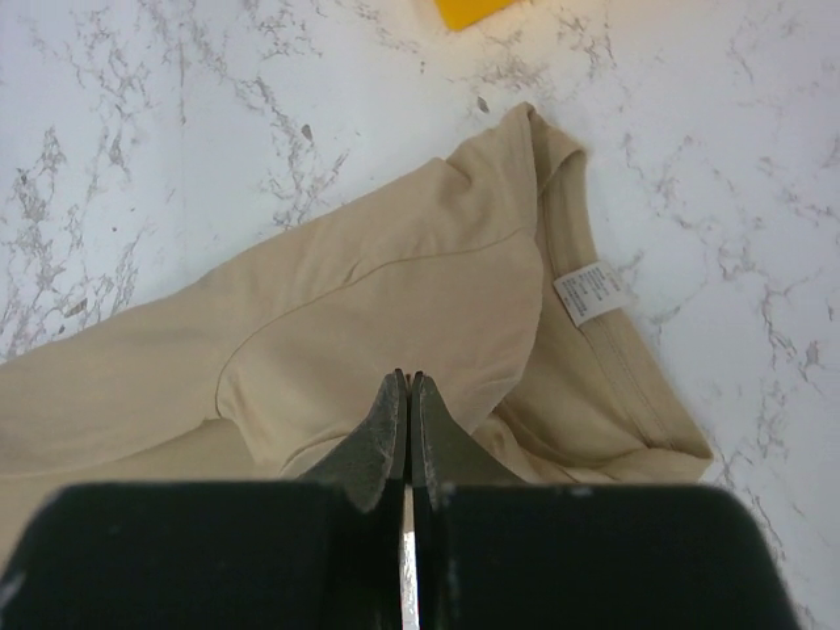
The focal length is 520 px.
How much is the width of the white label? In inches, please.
1.2 in
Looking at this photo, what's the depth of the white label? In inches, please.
10.8 in
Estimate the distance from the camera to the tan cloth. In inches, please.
11.2 in
